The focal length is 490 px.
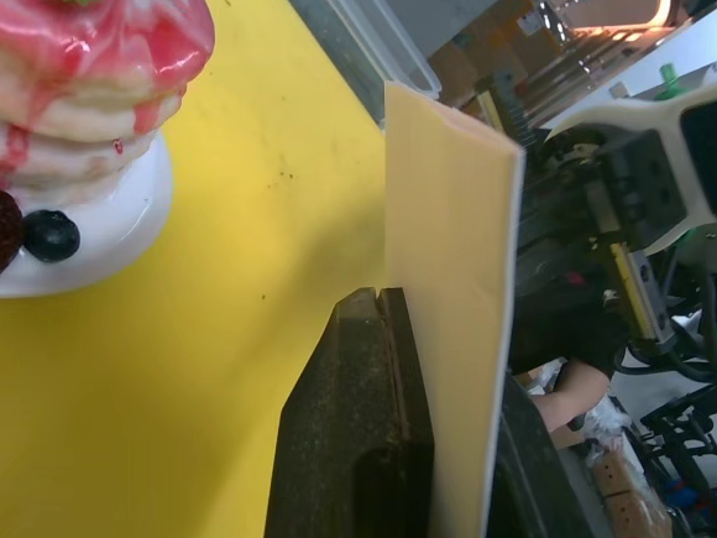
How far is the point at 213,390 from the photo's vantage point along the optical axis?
145 mm

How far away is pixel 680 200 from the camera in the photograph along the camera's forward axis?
0.550 ft

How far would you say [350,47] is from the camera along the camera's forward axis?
1.447ft

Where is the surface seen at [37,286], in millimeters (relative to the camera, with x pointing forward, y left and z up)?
(110, 74, -4)

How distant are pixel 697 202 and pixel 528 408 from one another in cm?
14.3

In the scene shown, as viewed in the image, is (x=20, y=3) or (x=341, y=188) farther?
(x=341, y=188)

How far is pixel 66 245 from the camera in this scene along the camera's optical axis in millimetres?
115

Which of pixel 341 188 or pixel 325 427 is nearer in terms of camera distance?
pixel 325 427

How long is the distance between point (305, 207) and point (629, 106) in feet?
0.48

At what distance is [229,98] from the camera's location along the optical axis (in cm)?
24.4

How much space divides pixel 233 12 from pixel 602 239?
260 mm

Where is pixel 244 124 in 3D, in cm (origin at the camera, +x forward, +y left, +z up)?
(24.2, 5.7, 7.2)

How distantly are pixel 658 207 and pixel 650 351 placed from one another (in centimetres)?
5.3

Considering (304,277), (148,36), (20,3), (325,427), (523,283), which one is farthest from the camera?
(304,277)

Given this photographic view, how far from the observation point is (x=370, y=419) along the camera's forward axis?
2.35 inches

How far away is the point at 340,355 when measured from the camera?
67 mm

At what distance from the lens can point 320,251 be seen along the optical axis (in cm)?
23.7

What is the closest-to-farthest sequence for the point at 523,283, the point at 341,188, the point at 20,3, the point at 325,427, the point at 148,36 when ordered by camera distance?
the point at 325,427
the point at 20,3
the point at 148,36
the point at 523,283
the point at 341,188

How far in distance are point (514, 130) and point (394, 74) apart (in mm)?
268

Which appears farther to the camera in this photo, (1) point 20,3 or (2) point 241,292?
(2) point 241,292

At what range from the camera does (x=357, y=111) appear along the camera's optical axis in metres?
0.39

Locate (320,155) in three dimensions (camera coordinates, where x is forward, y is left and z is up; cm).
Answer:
(29.1, 2.3, 6.8)
